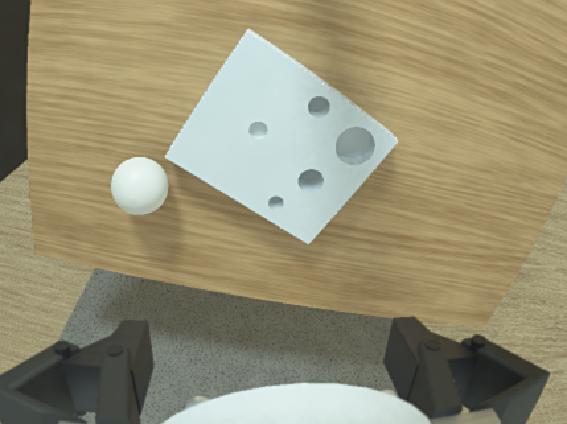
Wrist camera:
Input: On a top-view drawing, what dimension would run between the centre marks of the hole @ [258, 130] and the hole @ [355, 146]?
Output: 10.9cm
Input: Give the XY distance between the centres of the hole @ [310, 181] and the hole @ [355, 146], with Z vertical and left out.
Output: 6.4cm
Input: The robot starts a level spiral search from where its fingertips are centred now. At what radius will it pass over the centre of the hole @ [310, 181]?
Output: 11.7cm
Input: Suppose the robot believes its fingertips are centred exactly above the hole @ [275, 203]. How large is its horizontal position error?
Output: 13.4cm
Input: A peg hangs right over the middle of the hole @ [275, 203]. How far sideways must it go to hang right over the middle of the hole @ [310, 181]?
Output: 4.9cm
